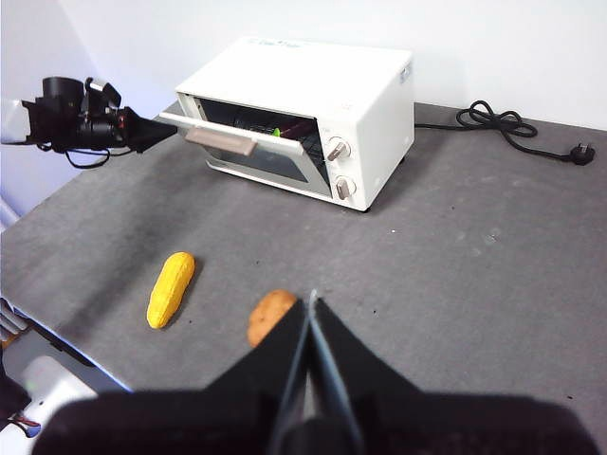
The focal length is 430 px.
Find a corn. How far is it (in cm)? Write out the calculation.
Location: (177, 269)
Edges: (152, 327), (186, 252)
Apparent size = √((186 − 152)² + (327 − 252)²) = 82 px
Real size ≈ 13.0 cm
Distance = focal length × real size ÷ apparent size = 430 × 13.0 ÷ 82 = 68.2 cm
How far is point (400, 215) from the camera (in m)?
0.725
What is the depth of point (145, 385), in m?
0.593
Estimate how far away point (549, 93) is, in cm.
78.2
